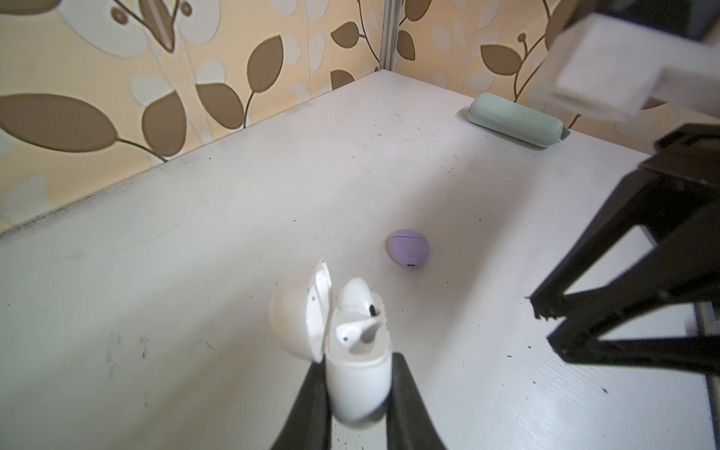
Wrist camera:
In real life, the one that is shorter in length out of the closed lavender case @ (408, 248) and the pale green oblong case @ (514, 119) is the closed lavender case.
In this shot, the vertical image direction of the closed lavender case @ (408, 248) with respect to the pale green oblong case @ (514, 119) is down.
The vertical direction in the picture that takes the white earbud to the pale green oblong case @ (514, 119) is up.
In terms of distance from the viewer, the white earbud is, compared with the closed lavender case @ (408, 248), closer.
